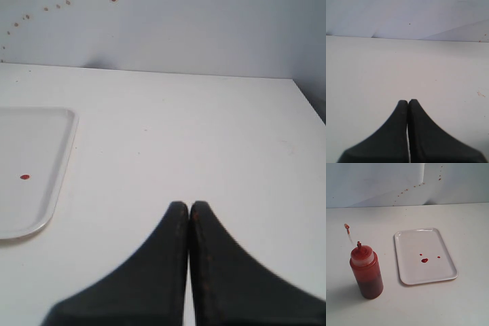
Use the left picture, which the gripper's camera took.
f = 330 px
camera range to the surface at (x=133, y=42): 66 cm
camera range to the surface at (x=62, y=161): 44 cm
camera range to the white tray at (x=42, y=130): 50 cm
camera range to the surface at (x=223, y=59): 67 cm
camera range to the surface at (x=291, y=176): 44 cm
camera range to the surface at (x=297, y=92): 65 cm
